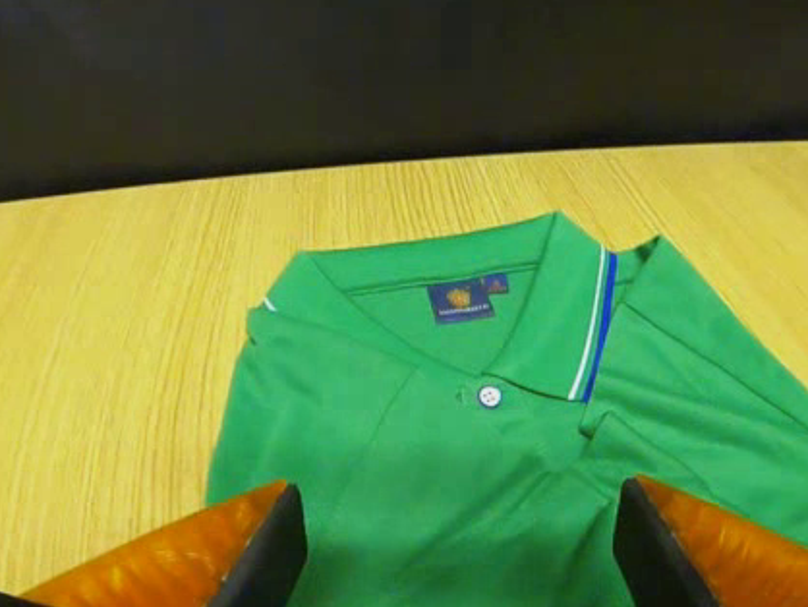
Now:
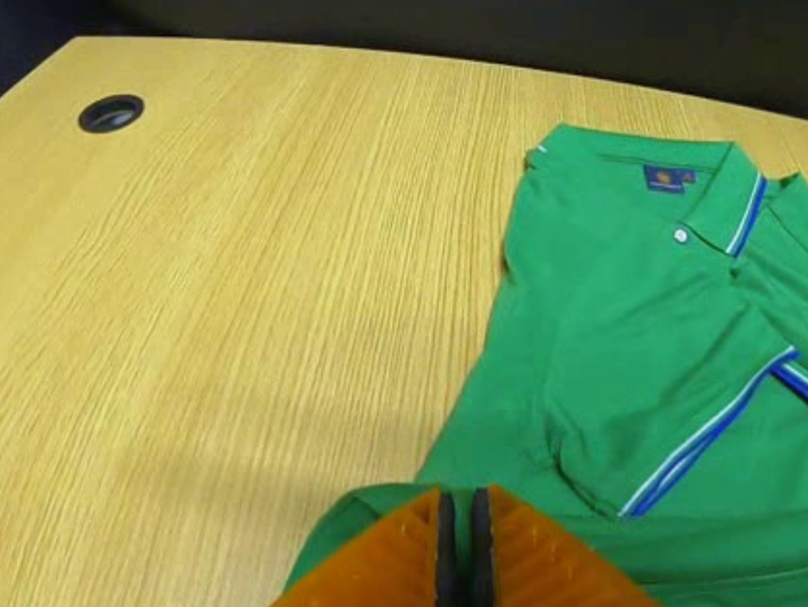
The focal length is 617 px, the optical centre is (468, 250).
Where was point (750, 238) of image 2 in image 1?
[604, 362]
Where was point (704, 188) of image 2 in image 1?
[523, 298]
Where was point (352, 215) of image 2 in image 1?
[20, 463]
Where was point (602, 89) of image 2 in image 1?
[370, 179]
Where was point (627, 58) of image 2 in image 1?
[392, 125]
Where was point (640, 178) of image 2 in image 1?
[425, 310]
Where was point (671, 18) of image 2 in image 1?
[435, 57]
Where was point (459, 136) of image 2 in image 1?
[163, 302]
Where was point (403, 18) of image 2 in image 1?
[95, 140]
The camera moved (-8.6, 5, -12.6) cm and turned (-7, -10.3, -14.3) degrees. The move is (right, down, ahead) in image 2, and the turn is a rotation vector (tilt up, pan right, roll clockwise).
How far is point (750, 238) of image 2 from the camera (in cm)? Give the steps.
Same point in image 1: (604, 362)
Lens distortion: too large to triangulate
Depth by eye ≈ 35.3 cm
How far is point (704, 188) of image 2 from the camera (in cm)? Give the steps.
Same point in image 1: (523, 298)
Lens distortion: too large to triangulate
Depth by eye ≈ 39.1 cm
